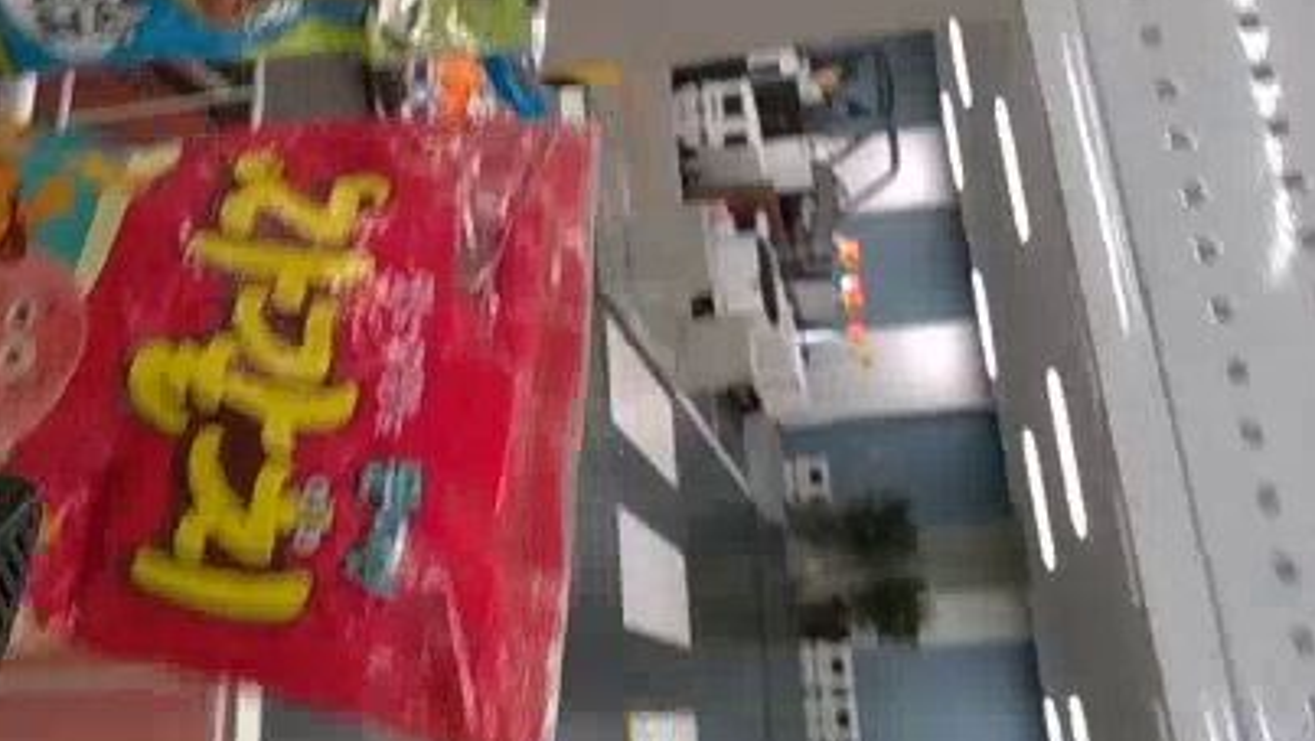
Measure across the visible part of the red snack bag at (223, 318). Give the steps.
True size ≈ 13.9 cm
Edges: (137, 657), (272, 129)
Size in the image = √((272 − 137)² + (657 − 129)²) = 545 px
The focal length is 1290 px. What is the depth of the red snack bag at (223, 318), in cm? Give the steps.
Depth = focal length × true size / size in the image = 1290 × 13.9 / 545 = 32.9 cm
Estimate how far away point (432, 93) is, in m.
1.353
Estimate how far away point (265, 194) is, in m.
0.336
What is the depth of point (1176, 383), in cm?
32.1
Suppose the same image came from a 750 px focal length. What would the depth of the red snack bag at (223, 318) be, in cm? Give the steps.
Depth = focal length × true size / size in the image = 750 × 13.9 / 545 = 19.1 cm
